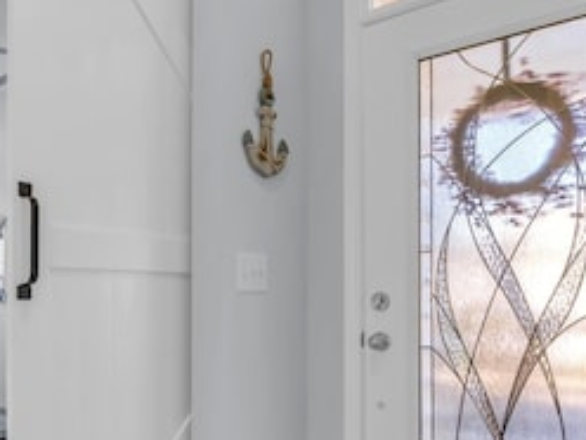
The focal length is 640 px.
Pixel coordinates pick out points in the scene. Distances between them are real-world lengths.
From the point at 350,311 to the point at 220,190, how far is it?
2.14 ft

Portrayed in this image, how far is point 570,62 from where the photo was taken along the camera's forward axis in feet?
6.88

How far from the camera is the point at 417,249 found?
226cm

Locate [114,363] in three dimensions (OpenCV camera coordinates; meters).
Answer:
(-0.55, 0.44, 1.86)

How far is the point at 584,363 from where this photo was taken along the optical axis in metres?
1.99

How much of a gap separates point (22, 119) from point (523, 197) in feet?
4.84

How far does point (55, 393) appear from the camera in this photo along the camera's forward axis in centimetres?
167

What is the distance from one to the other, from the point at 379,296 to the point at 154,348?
0.80 metres

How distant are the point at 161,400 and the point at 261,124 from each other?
1.00 meters

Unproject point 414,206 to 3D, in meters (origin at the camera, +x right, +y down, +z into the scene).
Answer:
(0.37, -0.03, 2.28)

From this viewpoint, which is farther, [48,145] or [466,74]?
[466,74]

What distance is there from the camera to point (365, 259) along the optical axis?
2361 mm

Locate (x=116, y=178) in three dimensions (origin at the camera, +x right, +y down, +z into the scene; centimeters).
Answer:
(-55, -13, 191)

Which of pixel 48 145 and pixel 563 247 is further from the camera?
pixel 563 247

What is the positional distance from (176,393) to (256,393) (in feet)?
0.91

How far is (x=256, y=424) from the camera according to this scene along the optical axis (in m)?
2.16

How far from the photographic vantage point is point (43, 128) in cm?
170

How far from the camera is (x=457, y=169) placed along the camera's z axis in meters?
2.23

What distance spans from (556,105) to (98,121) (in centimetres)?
133

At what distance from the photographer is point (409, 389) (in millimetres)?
2216
